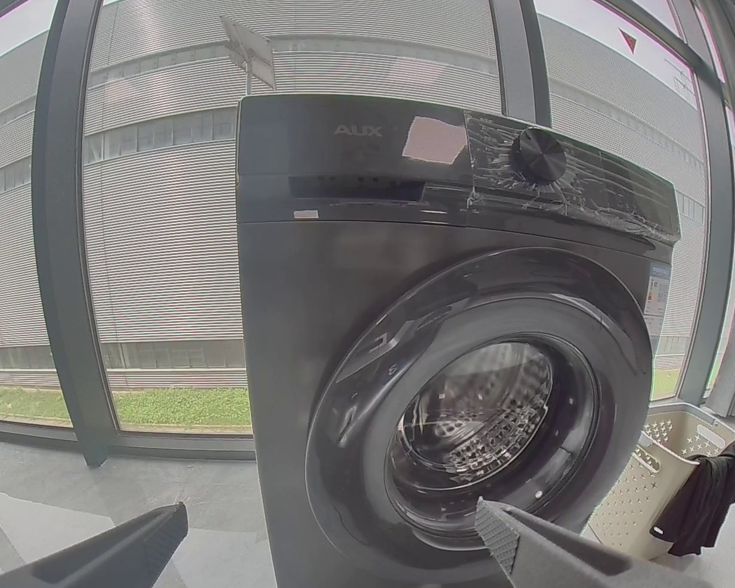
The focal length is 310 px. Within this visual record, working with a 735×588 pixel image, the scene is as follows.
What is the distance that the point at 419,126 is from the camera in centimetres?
27.7

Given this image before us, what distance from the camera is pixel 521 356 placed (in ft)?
1.257

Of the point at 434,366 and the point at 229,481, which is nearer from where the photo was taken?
the point at 434,366

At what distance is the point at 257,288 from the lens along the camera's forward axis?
0.898 ft

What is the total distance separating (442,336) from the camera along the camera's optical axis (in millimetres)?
284

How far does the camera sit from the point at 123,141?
77.1 centimetres

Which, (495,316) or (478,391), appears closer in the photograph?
(495,316)

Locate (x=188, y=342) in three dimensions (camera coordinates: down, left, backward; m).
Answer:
(0.145, 0.582, -0.894)

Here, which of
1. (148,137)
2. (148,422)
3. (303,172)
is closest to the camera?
(303,172)

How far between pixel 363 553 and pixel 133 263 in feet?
3.307

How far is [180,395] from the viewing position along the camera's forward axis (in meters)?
0.908

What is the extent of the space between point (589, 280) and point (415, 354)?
0.202 metres

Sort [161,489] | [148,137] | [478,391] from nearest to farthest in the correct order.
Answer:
[478,391]
[161,489]
[148,137]

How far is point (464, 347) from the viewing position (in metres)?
0.298

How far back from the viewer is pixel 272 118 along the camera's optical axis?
25.8 centimetres

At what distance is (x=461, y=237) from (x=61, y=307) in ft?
3.511

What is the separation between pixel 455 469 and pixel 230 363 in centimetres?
77.5

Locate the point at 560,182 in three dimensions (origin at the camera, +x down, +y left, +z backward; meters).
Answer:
(-0.124, -0.204, -0.304)

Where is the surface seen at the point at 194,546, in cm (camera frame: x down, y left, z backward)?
(60.8, 41.5, -51.9)

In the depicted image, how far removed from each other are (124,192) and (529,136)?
1.059 m

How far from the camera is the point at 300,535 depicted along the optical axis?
1.041 feet

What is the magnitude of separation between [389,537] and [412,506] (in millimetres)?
56

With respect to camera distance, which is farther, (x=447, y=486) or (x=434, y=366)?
(x=447, y=486)
